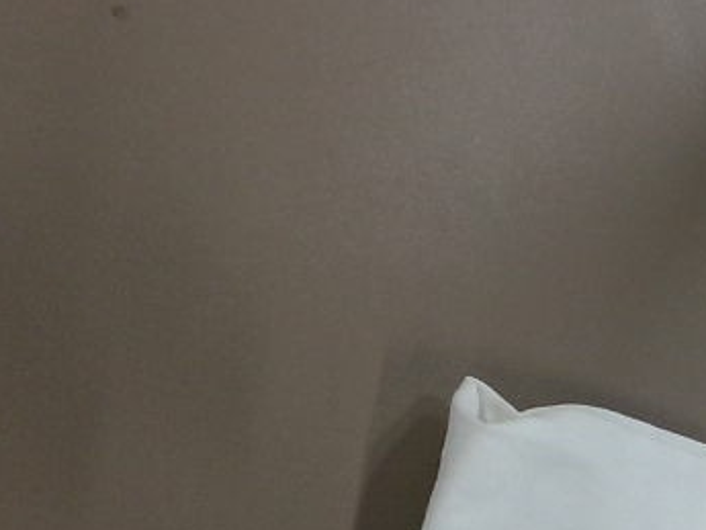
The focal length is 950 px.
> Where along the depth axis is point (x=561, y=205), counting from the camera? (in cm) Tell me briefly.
From where the picture was taken, point (x=561, y=205) is about 30.1 cm away.
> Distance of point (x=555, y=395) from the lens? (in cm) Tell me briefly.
The z-distance from the camera to point (x=555, y=395) is 28.1 cm.
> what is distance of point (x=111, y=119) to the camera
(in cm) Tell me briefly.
In this image, the depth of point (x=111, y=119) is roughly 25.5 cm.
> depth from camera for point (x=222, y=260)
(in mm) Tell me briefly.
Point (x=222, y=260) appears at a camera distance of 255 mm.
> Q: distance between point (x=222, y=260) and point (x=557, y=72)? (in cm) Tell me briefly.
The real-world distance between point (x=222, y=260) and point (x=557, y=72) is approximately 13.7 cm.
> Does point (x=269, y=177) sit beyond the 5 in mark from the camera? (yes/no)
yes
